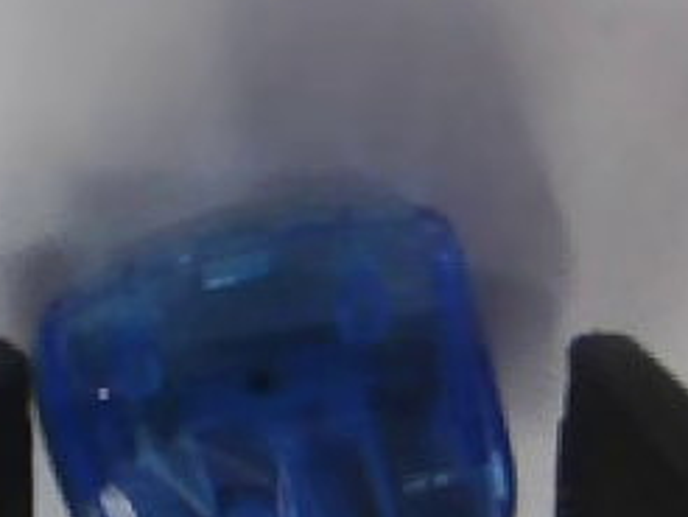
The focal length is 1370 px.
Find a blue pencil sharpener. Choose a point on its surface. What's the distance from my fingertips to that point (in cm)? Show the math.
Where the fingertips would meet: at (296, 436), depth ≈ 12.0 cm
Blue pencil sharpener: at (272, 414), depth ≈ 10.9 cm
Forward = object depth − fingertip depth = 10.9 − 12.0 = -1.1 cm
Right of the fingertips ≈ -0.2 cm
Down from the fingertips ≈ -0.5 cm
Total distance = √(forward² + right² + down²) = √((-1.1)² + (-0.2)² + (-0.5)²) = 1.2 cm
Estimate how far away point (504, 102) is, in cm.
11.6
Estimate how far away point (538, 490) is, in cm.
13.3
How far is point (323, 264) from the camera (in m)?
0.108
